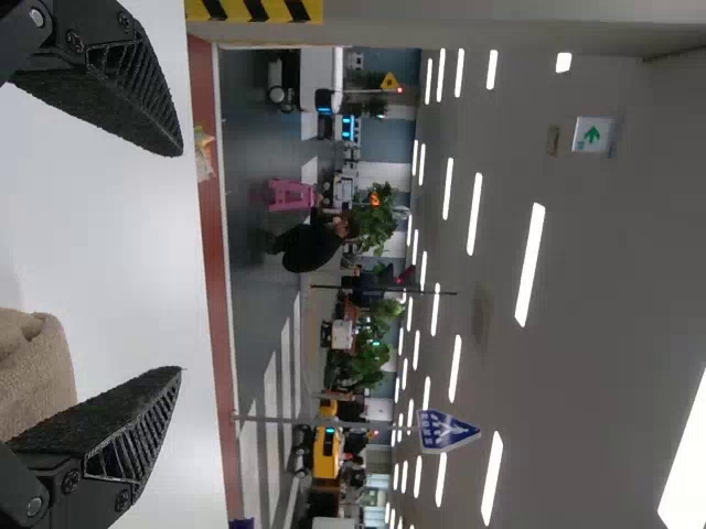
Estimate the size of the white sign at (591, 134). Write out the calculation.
Real span ≈ 23.1 cm
Edge pixels: (591, 152), (593, 117)
Span in the image = √((593 − 591)² + (152 − 117)²) = 35 px
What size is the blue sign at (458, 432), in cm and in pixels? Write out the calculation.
Real span ≈ 48.6 cm
Edge pixels: (419, 432), (480, 432)
Span in the image = 480 − 419 = 61 px
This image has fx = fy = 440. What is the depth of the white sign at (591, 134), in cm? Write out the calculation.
Depth = focal length × real span / span in the image = 440 × 23.1 / 35 = 290.4 cm
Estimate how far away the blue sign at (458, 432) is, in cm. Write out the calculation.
Depth = focal length × real span / span in the image = 440 × 48.6 / 61 = 350.6 cm
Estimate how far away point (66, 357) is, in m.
0.260
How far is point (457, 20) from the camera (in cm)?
190.5
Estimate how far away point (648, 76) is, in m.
2.602
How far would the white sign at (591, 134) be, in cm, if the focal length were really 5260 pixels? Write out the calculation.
Depth = focal length × real span / span in the image = 5260 × 23.1 / 35 = 3471.6 cm
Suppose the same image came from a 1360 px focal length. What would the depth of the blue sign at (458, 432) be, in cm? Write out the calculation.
Depth = focal length × real span / span in the image = 1360 × 48.6 / 61 = 1083.5 cm
